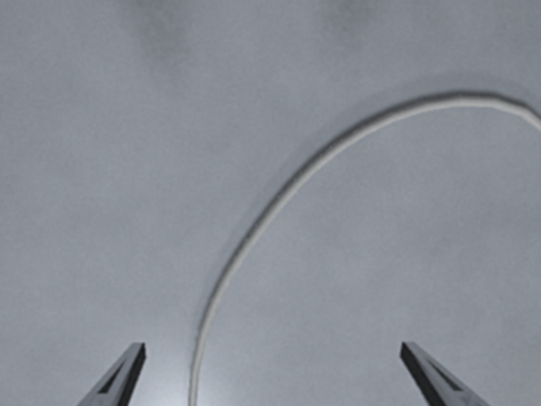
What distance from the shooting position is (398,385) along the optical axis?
0.259m

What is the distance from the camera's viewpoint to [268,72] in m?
0.214

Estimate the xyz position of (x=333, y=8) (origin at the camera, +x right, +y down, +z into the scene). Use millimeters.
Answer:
(33, -102, 216)

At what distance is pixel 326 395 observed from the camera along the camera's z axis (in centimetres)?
24.9

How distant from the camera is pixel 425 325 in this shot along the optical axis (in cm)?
25.6

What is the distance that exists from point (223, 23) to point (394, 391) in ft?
0.830

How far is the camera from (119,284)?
0.698 ft

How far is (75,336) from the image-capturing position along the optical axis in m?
0.211

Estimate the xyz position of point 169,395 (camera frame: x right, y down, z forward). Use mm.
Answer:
(-63, 120, 227)

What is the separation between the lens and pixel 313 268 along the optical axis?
0.234 meters

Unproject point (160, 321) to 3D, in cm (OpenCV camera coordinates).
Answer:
(-6.6, 7.0, 22.0)

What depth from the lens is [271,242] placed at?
8.93 inches

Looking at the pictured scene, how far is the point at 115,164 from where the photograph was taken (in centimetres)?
20.4
